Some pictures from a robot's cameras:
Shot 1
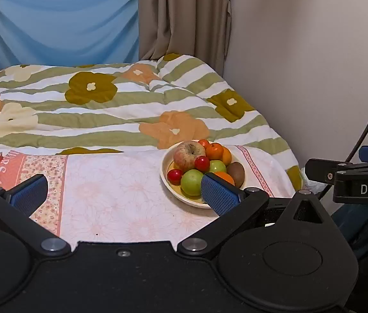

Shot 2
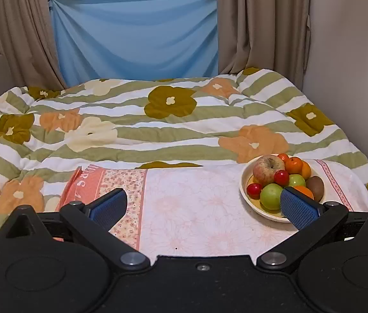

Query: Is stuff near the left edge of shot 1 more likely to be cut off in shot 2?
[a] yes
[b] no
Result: [b] no
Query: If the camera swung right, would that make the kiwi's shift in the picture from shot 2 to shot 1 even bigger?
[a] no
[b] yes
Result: [b] yes
